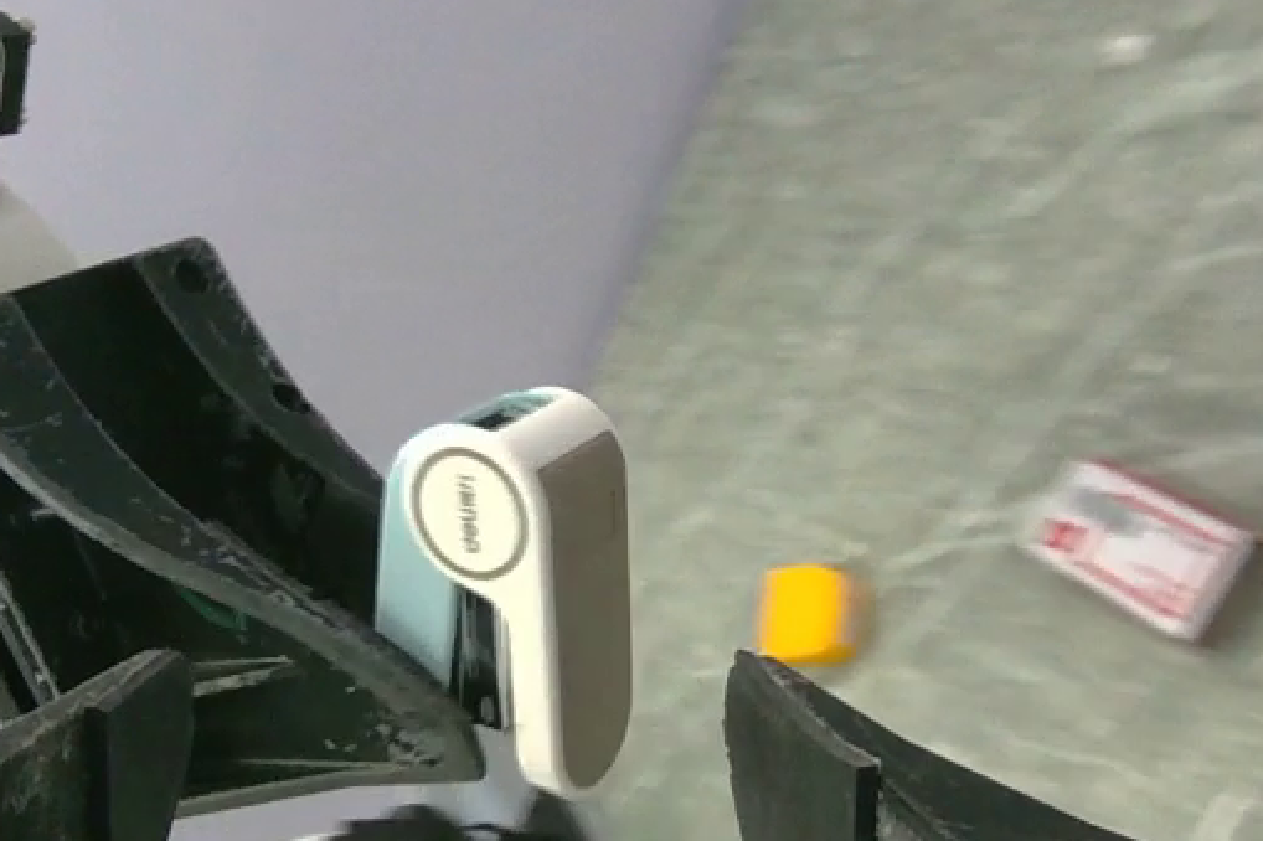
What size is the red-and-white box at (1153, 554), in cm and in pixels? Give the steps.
Real size ≈ 7.1 cm
Endpoints: (1041, 499), (1230, 593)
Size in the image = √((1230 − 1041)² + (593 − 499)²) = 211 px
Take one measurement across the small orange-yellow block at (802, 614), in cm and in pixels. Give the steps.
Real size ≈ 4.7 cm
Endpoints: (760, 611), (862, 620)
Size in the image = √((862 − 760)² + (620 − 611)²) = 102 px
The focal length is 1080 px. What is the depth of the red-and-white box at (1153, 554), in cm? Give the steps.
Depth = focal length × real size / size in the image = 1080 × 7.1 / 211 = 36.3 cm
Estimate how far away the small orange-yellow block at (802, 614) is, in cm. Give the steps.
Depth = focal length × real size / size in the image = 1080 × 4.7 / 102 = 49.8 cm
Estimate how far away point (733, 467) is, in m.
0.580
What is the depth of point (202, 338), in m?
0.217
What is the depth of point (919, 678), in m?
0.430
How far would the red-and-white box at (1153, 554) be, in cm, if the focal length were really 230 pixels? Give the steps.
Depth = focal length × real size / size in the image = 230 × 7.1 / 211 = 7.7 cm
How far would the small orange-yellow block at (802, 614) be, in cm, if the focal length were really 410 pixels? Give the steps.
Depth = focal length × real size / size in the image = 410 × 4.7 / 102 = 18.9 cm
